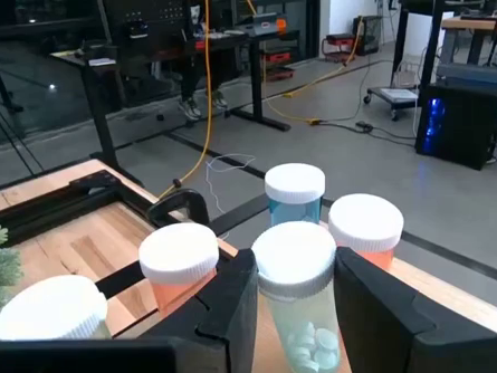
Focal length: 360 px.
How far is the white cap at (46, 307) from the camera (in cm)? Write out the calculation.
Actual size ≈ 2.8 cm
Edges: (4, 308), (107, 306)
Size in pixels = √((107 − 4)² + (308 − 306)²) = 103 px
Distance from the camera = focal length × actual size ÷ size in pixels = 360 × 2.8 ÷ 103 = 9.8 cm
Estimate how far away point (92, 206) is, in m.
0.530
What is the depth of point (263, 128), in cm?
304.7
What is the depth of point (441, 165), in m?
2.367
